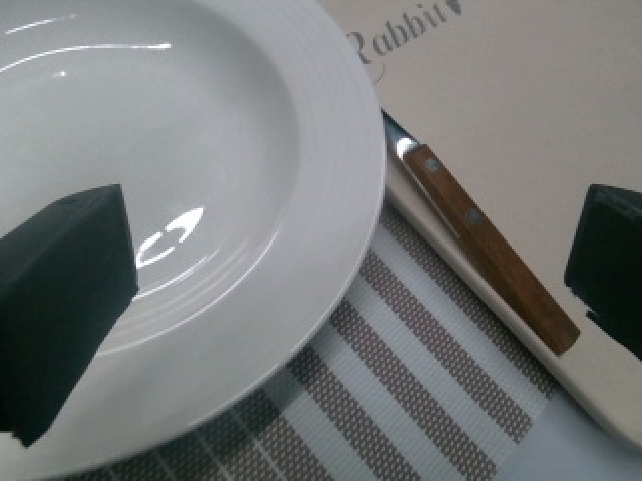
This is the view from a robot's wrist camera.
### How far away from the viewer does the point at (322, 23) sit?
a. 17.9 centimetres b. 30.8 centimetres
a

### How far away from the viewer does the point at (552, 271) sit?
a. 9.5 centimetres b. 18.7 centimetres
b

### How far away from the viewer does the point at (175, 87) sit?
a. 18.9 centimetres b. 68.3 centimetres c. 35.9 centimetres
a

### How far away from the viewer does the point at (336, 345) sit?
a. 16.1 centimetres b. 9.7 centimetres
a

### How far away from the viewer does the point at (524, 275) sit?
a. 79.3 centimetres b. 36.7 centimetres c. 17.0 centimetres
c

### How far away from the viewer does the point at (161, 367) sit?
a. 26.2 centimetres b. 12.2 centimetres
b

